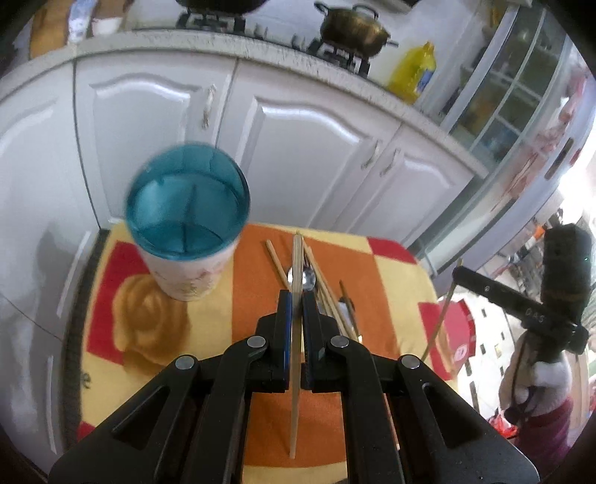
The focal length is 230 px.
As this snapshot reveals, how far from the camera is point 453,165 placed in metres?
0.621

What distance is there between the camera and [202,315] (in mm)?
249

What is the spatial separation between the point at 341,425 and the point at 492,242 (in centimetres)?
81.1

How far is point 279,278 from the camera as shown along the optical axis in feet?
1.063

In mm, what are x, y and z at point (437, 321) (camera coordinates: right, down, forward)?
(288, 156, 382)

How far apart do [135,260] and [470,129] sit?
1.253 meters

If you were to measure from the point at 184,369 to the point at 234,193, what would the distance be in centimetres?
18.9

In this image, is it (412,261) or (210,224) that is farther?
(412,261)

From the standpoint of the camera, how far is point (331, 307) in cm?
30.8

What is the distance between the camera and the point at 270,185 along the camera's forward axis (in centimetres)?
65.1

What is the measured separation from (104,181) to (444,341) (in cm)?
100.2

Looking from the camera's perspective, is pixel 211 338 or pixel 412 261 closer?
pixel 211 338

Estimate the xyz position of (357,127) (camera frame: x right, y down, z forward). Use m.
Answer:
(0.161, -0.300, 0.522)

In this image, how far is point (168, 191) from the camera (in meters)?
0.217

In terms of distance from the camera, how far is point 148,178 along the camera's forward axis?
19.0 cm

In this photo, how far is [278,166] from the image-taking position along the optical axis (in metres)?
0.600

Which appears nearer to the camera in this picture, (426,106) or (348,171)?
(348,171)
